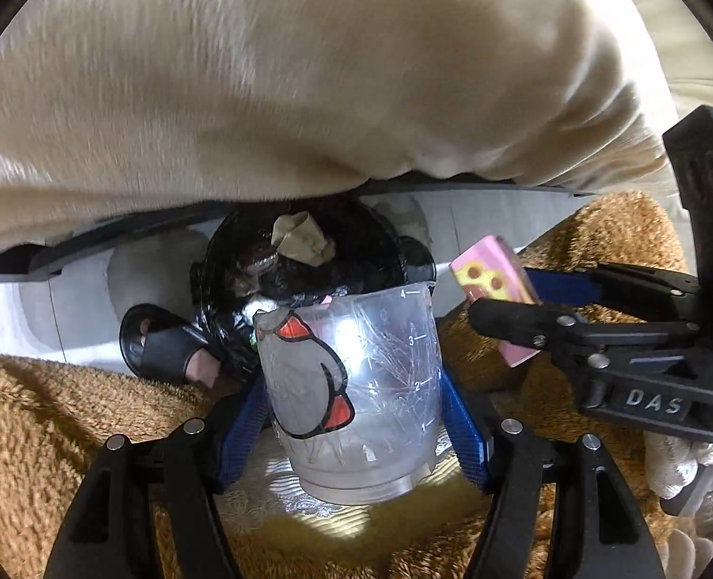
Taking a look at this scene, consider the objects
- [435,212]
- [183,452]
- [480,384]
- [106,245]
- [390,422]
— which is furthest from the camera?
[435,212]

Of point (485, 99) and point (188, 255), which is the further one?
point (188, 255)

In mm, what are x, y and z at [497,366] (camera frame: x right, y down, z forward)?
(144, 78, 269)

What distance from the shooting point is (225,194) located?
0.111m

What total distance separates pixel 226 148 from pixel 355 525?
9.31 inches

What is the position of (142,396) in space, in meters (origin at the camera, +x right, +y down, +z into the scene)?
(-0.157, 0.077, 0.162)

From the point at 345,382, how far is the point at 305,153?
8.0cm

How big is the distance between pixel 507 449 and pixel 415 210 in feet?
1.702

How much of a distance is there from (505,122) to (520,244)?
2.193 ft

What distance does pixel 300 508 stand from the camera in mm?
176

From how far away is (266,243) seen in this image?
40.9 centimetres

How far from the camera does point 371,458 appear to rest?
77mm

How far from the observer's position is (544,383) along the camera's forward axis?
19.9 centimetres

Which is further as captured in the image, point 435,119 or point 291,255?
point 291,255

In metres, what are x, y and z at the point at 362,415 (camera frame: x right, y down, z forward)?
(0.002, 0.035, 0.077)

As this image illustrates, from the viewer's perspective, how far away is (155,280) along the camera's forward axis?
37.8 centimetres

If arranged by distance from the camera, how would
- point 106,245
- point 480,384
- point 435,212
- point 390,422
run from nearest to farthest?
point 390,422 → point 480,384 → point 106,245 → point 435,212

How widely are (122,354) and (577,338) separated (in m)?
0.518

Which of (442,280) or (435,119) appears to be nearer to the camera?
(435,119)

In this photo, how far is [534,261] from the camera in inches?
10.08

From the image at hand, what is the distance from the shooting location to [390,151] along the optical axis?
0.393 ft

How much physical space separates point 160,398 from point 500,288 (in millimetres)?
241

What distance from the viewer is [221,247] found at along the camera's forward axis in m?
0.336
